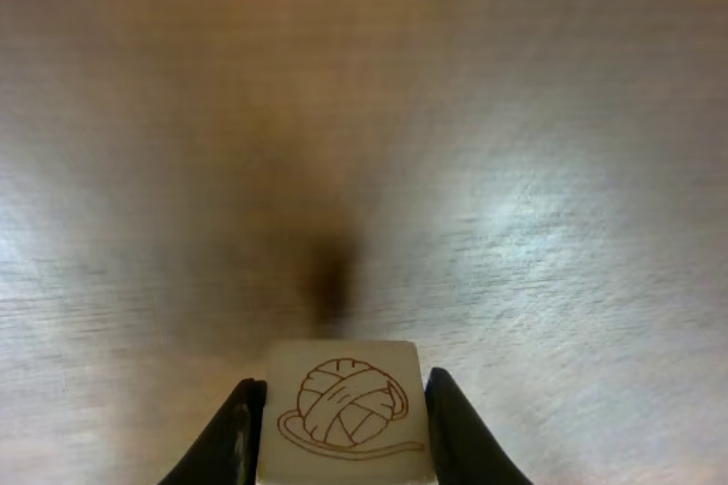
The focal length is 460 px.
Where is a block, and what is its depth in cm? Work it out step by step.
Position in the image: (344, 419)
Edges: (263, 417), (426, 417)
Size in the image = 426 - 263 = 163 px
Physical size ≈ 2.8 cm
Distance = focal length × physical size / size in the image = 460 × 2.8 / 163 = 7.9 cm
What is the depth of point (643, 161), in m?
0.098
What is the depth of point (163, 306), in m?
0.106
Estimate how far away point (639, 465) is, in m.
0.183
